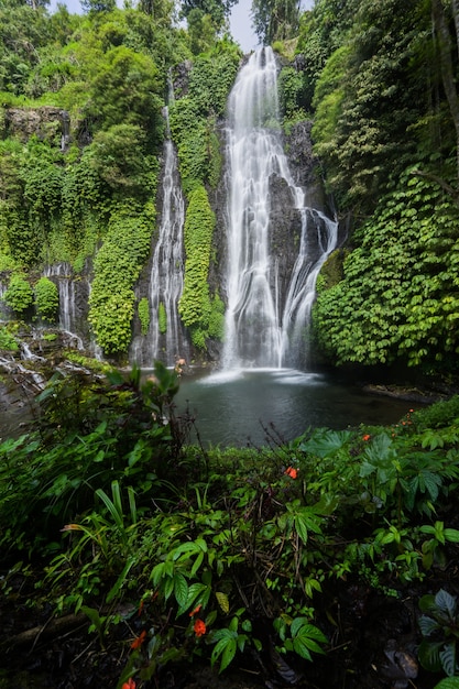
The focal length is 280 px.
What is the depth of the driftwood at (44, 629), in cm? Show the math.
Edge pixels: (2, 646), (84, 615)
Physical size ≈ 32.7 cm
Size in the image = sqrt((84 - 2)^2 + (646 - 615)^2) = 88 px
Depth = focal length * physical size / size in the image = 280 * 32.7 / 88 = 104.0 cm
